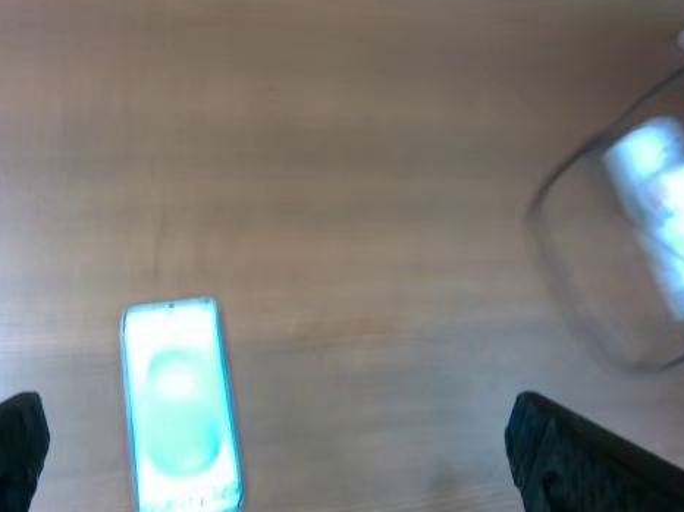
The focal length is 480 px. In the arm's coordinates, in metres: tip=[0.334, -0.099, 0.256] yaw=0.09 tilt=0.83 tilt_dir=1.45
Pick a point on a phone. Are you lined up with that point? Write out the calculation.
Phone: pixel (178, 385)
Where the gripper would land, going straight down: (196, 421)
Offset right in the image: about -0.014 m
Offset up in the image: about 0.025 m
Image right, in the arm's axes = (cos(yaw), sin(yaw)) = (cos(0.09), sin(0.09)) = (0.996, 0.090)
Image up, in the arm's axes = (-sin(yaw), cos(yaw)) = (-0.090, 0.996)
Move = offset right * image right + offset up * image up = -0.014 * (0.996, 0.090) + 0.025 * (-0.090, 0.996) = (-0.016, 0.024) m
Target = tip + move = (0.334, -0.099) + (-0.016, 0.024) = (0.318, -0.075) m
Distance to move = sqrt((-0.016)^2 + 0.024^2) = 0.029 m
Lined up (within 0.02 m)? 0.029 >= 0.02, so no
